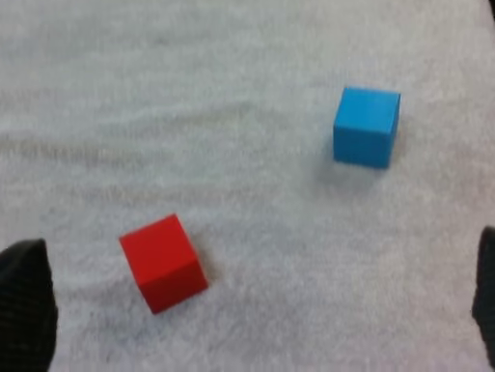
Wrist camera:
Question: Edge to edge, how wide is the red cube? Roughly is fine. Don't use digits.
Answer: Thirty-nine millimetres

